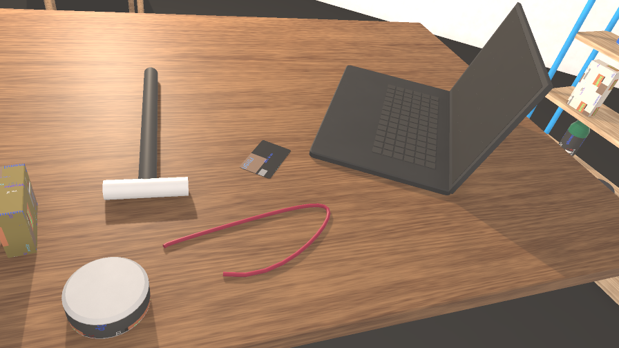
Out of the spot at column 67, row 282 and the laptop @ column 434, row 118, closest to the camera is the spot at column 67, row 282.
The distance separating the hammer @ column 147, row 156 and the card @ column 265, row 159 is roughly 18 centimetres.
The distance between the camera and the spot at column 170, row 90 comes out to 85 centimetres.
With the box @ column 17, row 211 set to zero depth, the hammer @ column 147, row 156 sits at 17 centimetres.
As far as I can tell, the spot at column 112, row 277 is 48 centimetres from the camera.
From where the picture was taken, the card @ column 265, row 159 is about 73 centimetres away.
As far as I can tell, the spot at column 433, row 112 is 91 centimetres from the camera.
